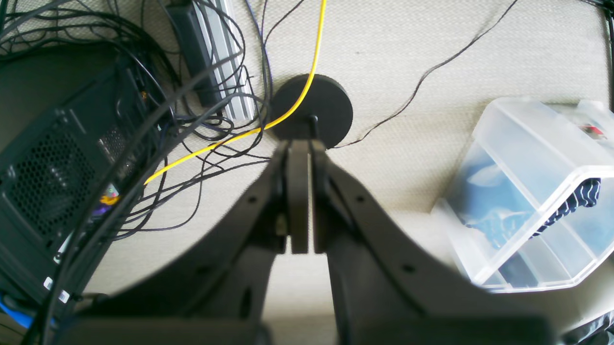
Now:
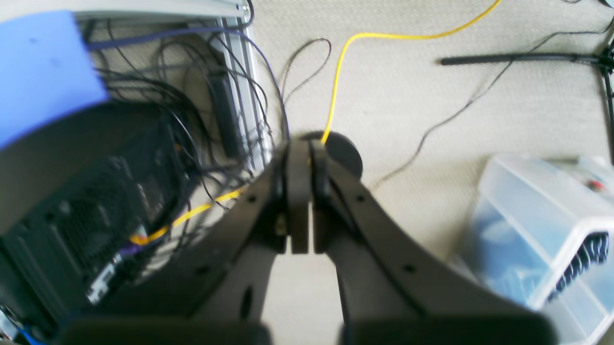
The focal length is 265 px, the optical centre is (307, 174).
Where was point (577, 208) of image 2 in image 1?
[574, 155]
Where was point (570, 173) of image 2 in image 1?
[569, 117]
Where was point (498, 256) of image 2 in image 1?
[483, 199]
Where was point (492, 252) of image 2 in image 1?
[478, 195]
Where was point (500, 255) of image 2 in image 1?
[486, 197]
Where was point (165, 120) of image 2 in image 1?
[124, 63]
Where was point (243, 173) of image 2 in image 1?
[223, 124]
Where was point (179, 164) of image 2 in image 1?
[147, 114]
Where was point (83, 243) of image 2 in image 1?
[40, 209]
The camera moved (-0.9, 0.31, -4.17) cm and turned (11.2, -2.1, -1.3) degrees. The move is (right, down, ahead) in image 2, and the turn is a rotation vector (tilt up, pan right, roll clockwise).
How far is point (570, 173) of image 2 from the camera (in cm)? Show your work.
Same point in image 1: (569, 117)
Lens distortion: small
Without the rotation = (569, 117) rotated by (-11.2, 2.1, 1.3) degrees = (584, 175)
Shift in x = 584 - 570 = 14 px
Pixels from centre = 584 - 307 = 277 px
Depth = (focal length × move right - pixels from centre × move ahead) / shift = (265 × (-0.9) - 277 × (-4.17)) / 14 = (-238.5 - (-1155.09)) / 14 = 916.59 / 14 = 65.5 cm
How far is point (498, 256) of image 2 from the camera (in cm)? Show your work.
Same point in image 1: (483, 199)
Lens distortion: small
Without the rotation = (483, 199) rotated by (-11.2, 2.1, 1.3) degrees = (504, 259)
Shift in x = 504 - 498 = 6 px, too small to triangulate
Depth ≈ 74.8 cm
